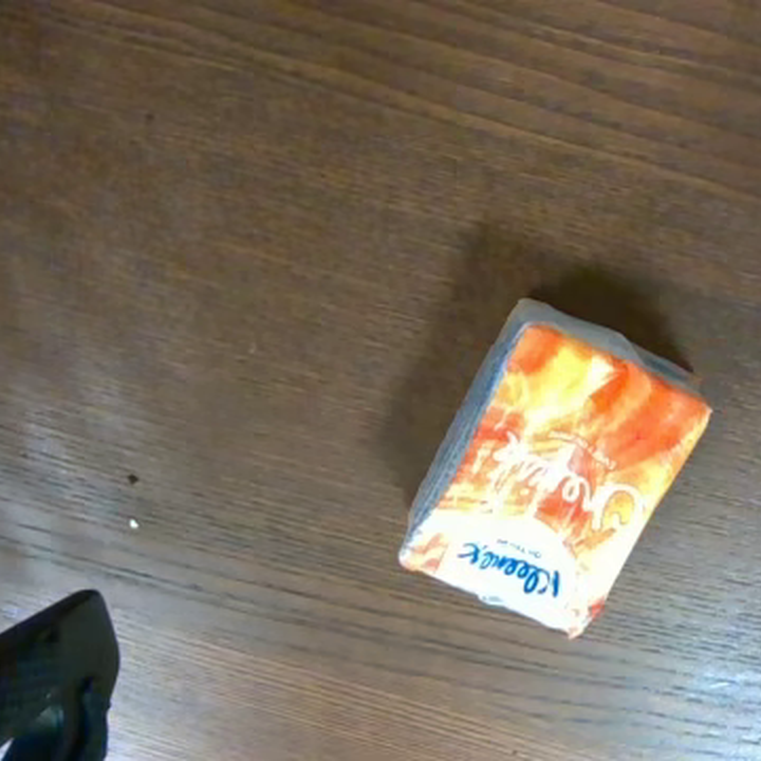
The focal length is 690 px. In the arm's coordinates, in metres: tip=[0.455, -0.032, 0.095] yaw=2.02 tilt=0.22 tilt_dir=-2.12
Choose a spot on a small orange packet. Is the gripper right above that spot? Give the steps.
Small orange packet: at (576, 430)
Spot straight below the gripper: (492, 436)
Gap right in the picture: about 0.020 m
Gap up in the picture: about 0.003 m
Picture right, in the arm's axes = (cos(yaw), sin(yaw)) = (cos(2.02), sin(2.02)) = (-0.434, 0.901)
Picture up, in the arm's axes = (-sin(yaw), cos(yaw)) = (-0.901, -0.434)
Move = gap right * picture right + gap up * picture up = 0.020 * (-0.434, 0.901) + 0.003 * (-0.901, -0.434) = (-0.011, 0.017) m
Target = tip + move = (0.455, -0.032) + (-0.011, 0.017) = (0.444, -0.015) m
Length of the move = sqrt((-0.011)^2 + 0.017^2) = 0.02025 m
Lined up (within 0.02 m)? 0.02025 >= 0.02, so no
